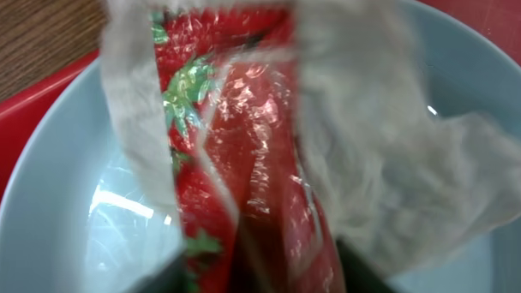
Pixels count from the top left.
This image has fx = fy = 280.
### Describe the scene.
A shiny red wrapper with green leaf-like prints and crumpled whitish material beside it lie over a pale blue plate. The plate rests on something red, with a brown wood-grain surface visible in the top left corner. Much of the foreground is blurred.

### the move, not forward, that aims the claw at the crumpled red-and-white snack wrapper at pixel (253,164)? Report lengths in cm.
Correction is 0.3 centimeters to the left and 3.7 centimeters up.

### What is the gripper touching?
The dark gripper tips at the bottom edge are blurry, but they seem to be at the near end of a shiny red wrapper.

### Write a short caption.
Shiny red wrapper over a pale plate

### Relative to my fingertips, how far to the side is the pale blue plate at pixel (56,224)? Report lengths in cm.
It's 6.8 centimeters to the left.

